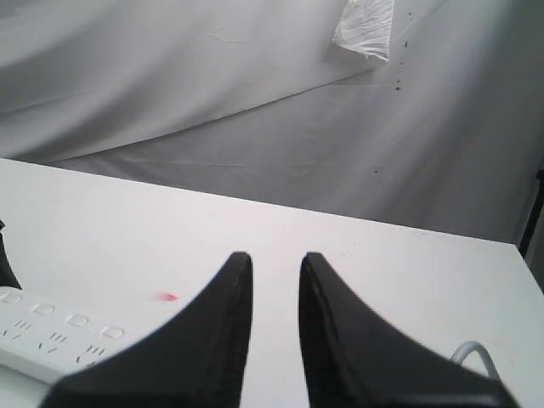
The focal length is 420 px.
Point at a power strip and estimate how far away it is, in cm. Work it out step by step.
Position in the image: (51, 331)
Edges: (43, 381), (68, 307)
Size in pixels = √((68 - 43)² + (381 - 307)²) = 78 px
Physical size ≈ 7.6 cm
Depth = focal length × physical size / size in pixels = 420 × 7.6 / 78 = 40.9 cm
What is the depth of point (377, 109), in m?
1.21
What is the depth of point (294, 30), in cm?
115.1
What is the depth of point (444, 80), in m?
1.17
